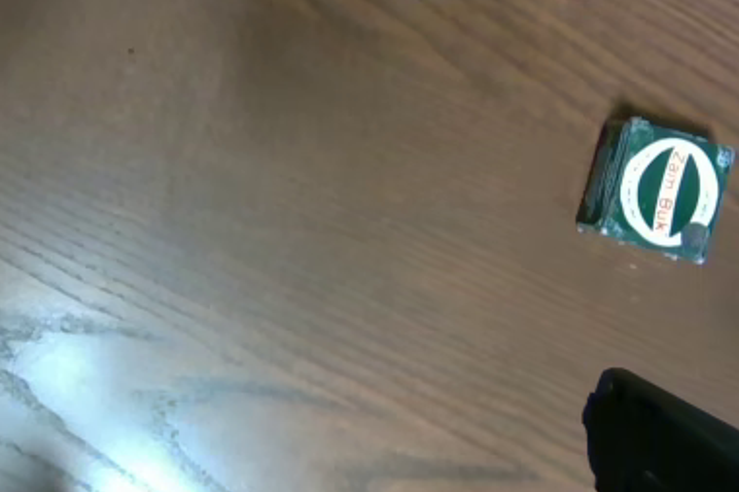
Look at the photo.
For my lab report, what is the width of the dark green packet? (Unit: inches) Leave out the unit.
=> 2.6
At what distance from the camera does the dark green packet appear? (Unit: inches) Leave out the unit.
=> 12.7
